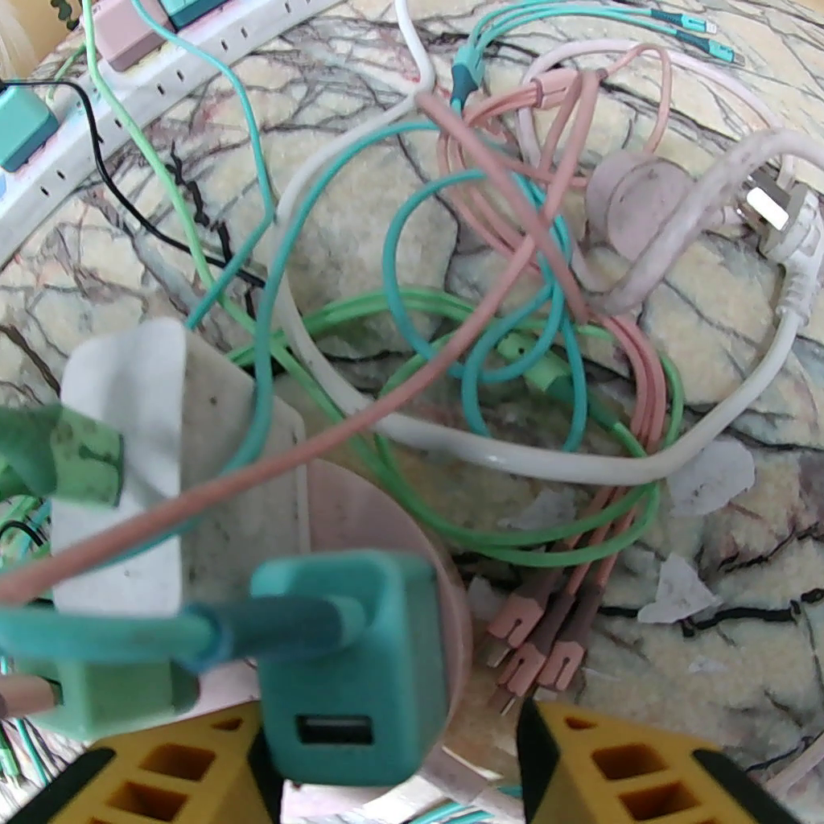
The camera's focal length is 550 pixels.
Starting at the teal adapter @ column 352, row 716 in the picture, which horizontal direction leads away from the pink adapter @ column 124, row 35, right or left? Right
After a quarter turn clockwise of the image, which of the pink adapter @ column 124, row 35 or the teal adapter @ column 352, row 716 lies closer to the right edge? The pink adapter
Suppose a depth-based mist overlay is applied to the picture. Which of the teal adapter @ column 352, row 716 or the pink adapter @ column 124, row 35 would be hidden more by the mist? The pink adapter
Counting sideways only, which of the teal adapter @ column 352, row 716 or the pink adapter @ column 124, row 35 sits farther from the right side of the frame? The pink adapter
